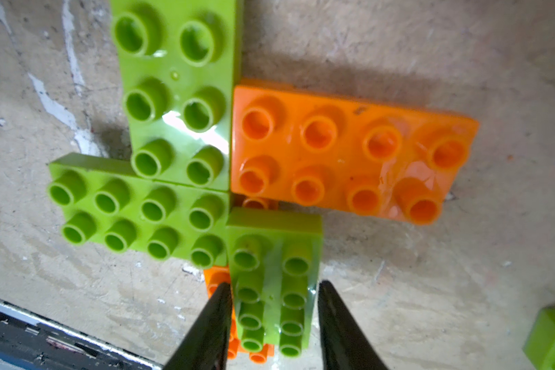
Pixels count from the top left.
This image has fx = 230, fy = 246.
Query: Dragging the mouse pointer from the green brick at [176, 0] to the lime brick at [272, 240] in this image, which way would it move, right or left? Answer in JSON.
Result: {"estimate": "right"}
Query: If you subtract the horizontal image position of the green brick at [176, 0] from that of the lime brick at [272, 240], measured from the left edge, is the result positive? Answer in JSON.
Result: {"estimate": "yes"}
